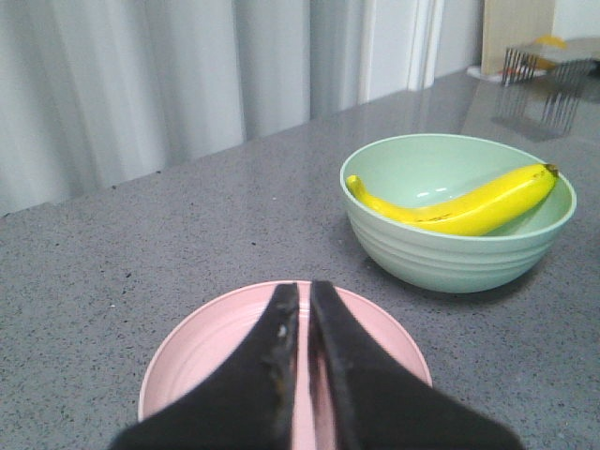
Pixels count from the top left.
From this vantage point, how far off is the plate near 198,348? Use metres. 0.359
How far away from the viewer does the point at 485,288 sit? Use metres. 0.384
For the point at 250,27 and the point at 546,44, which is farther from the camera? point at 546,44
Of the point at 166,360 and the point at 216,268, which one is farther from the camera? point at 216,268
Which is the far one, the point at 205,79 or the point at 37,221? point at 205,79
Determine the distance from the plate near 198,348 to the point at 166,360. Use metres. 0.026
